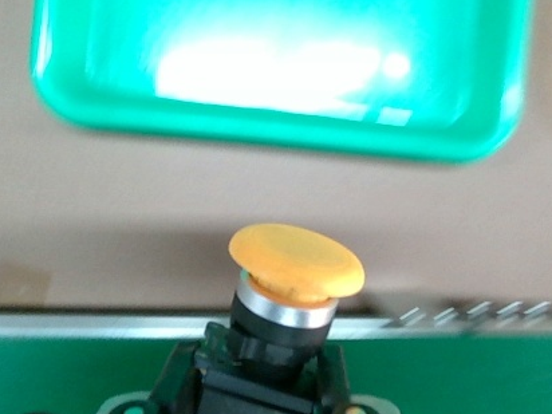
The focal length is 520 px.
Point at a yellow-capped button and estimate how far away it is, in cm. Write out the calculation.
Position in the image: (296, 265)
Endpoints: (229, 244), (361, 288)
Apparent span = sqrt((361 - 229)^2 + (288 - 244)^2) = 139 px
True span: about 4.0 cm
Depth = focal length * true span / apparent span = 520 * 4.0 / 139 = 15.0 cm
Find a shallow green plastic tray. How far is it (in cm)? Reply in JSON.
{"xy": [338, 7], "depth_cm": 29.0}
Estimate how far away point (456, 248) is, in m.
0.301
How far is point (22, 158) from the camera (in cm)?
28.1
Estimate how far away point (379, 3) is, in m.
0.291
